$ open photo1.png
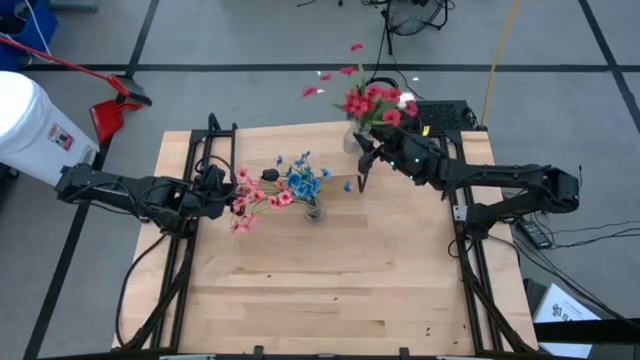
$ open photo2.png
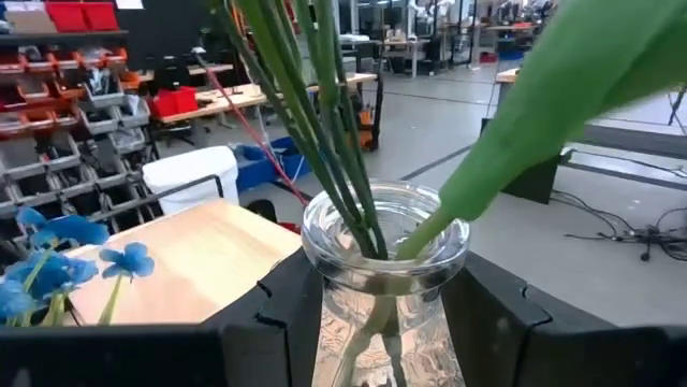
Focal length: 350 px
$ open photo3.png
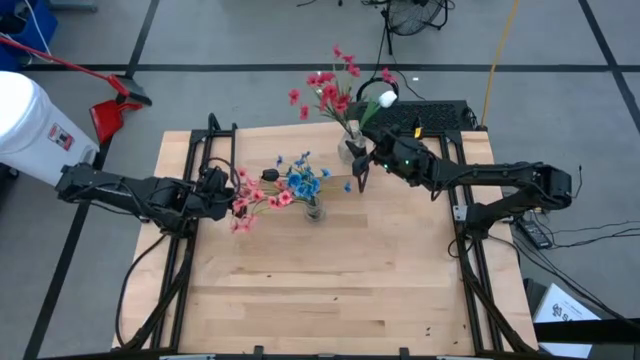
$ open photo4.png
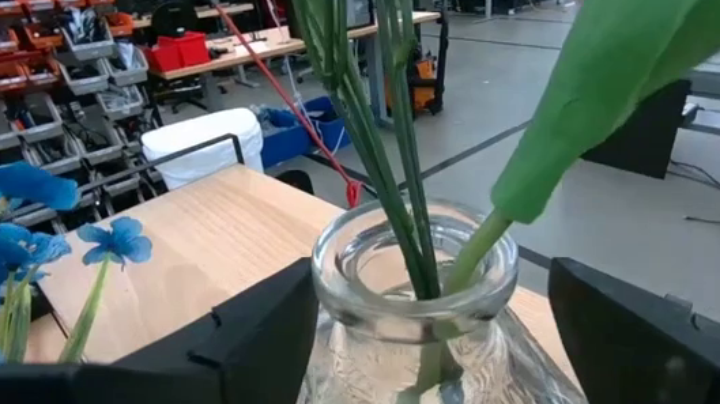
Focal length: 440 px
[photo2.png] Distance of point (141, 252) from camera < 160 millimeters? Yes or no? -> No
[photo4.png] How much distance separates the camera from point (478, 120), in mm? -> ~3058 millimeters
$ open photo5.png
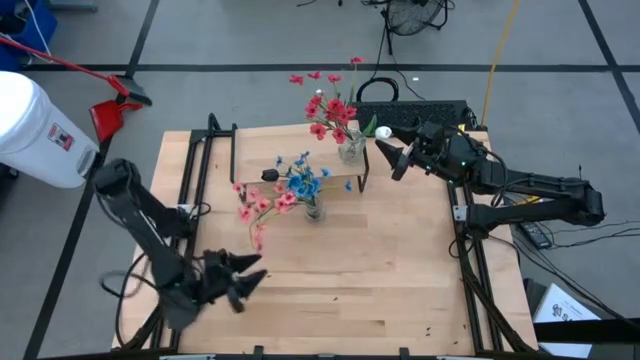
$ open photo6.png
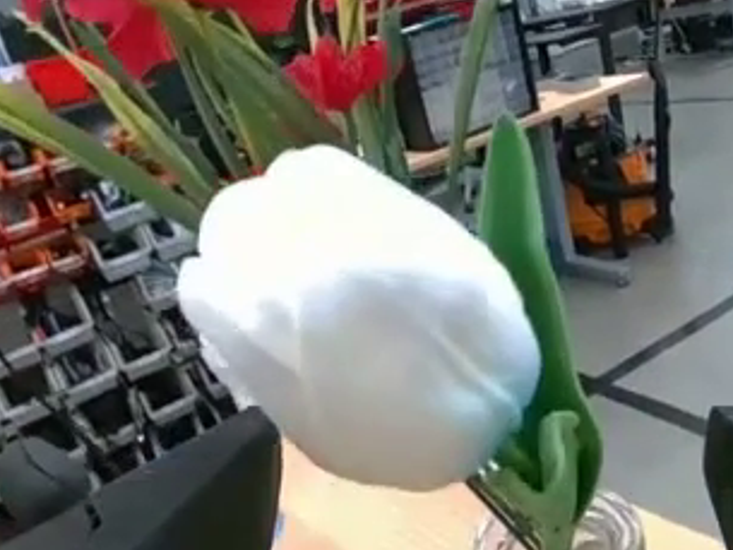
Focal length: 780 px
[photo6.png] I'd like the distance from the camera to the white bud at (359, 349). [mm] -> ~112 millimeters
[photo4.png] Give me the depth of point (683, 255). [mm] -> ~1656 millimeters
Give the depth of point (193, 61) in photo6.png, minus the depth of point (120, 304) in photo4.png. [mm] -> -113 millimeters
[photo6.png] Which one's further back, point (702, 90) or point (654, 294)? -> Point (702, 90)
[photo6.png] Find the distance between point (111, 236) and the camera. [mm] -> ~2180 millimeters
